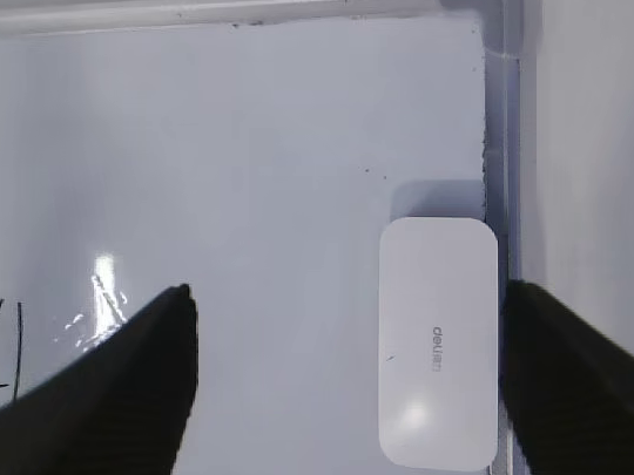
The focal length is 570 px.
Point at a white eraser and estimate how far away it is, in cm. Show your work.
Pixel: (438, 262)
Endpoints: (437, 468), (439, 218)
Apparent size = √((439 − 437)² + (468 − 218)²) = 250 px
Actual size ≈ 13.6 cm
Distance from the camera = focal length × actual size / apparent size = 570 × 13.6 / 250 = 31.0 cm
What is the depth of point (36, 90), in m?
0.370
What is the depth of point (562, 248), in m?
0.323
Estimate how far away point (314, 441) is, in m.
0.345
